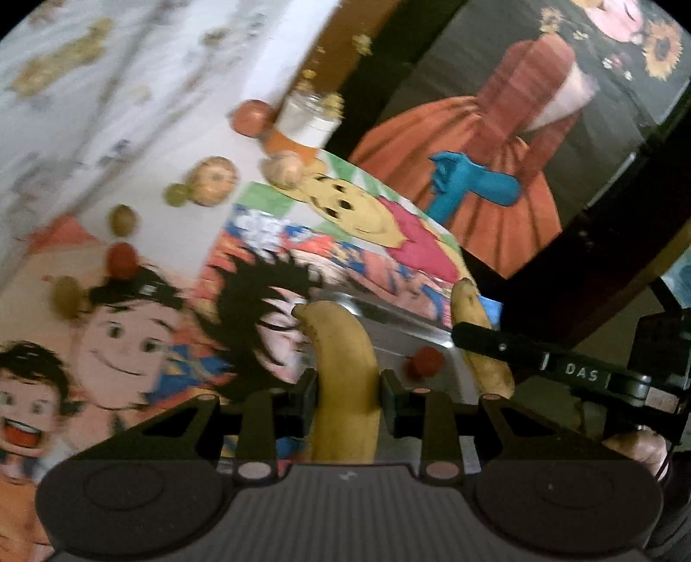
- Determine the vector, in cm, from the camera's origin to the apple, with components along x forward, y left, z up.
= (41.2, 14.4, 27.5)
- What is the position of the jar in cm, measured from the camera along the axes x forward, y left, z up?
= (39.5, 6.1, 23.4)
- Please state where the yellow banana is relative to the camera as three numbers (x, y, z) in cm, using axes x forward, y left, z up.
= (13.7, 0.2, -3.0)
